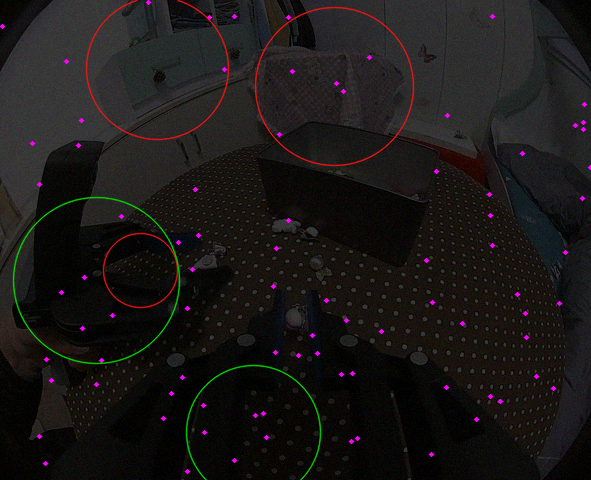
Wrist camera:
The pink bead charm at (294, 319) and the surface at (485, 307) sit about 160 mm from each other.
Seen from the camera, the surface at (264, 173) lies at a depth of 193 mm.
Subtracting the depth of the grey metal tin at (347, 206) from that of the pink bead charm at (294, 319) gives -46 mm.
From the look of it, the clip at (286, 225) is 210 mm from the camera.
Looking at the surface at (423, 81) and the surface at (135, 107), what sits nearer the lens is the surface at (135, 107).
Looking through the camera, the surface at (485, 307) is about 134 mm away.
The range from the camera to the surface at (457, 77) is 858 mm.
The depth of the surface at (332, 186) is 159 mm.
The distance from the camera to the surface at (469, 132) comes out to 1063 mm.
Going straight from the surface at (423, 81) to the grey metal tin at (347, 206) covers 1536 mm.
